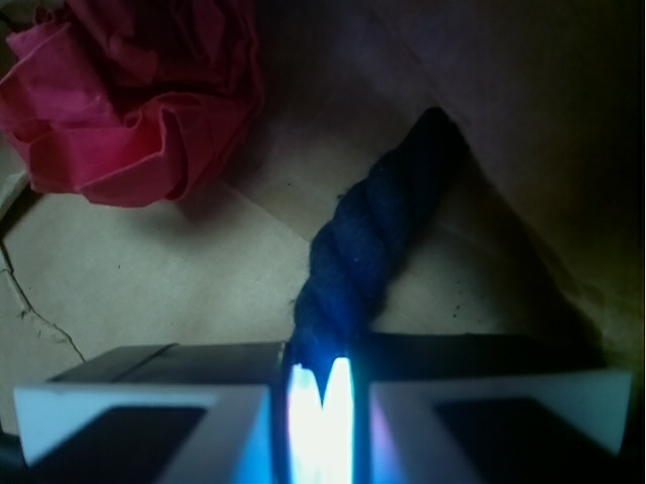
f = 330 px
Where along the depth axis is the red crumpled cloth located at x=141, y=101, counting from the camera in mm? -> 60 millimeters
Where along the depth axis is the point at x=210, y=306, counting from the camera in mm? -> 85 millimeters
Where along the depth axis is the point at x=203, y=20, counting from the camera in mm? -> 63 millimeters
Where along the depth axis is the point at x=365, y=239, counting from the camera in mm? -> 72 millimeters
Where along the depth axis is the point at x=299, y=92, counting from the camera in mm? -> 89 millimeters
